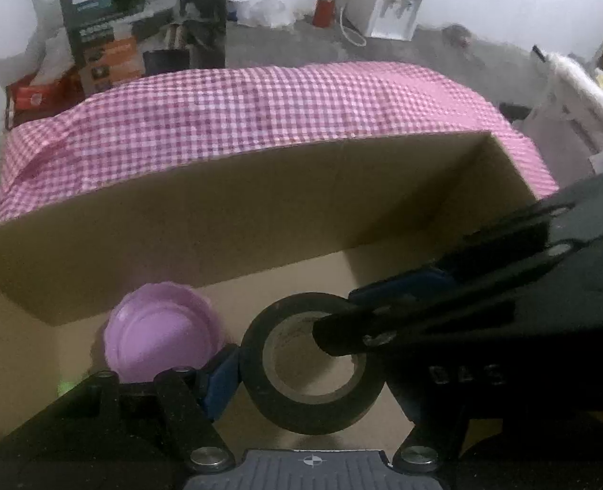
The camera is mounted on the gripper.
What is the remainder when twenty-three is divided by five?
The remainder is three.
How far does the pink checked cloth located at (241, 108) lie from the point of view of this shot, in meters? Return JSON.
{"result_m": 0.302}
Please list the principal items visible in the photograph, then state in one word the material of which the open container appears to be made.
Cardboard
So which is further, the open cardboard box located at (236, 204) or the purple lid located at (161, 331)? Return JSON.
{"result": "purple lid"}
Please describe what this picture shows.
The picture shows a dark gripper positioned over an open box containing a round purple object and a roll of tape, with a pink checked cloth beneath the box and a cluttered floor in the background.
Is the point at (20, 352) nearer the camera than the point at (545, 11), or is it the reverse? Return JSON.
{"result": "point at (20, 352)"}
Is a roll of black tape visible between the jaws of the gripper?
Yes, a roll of black tape is visible between the jaws.
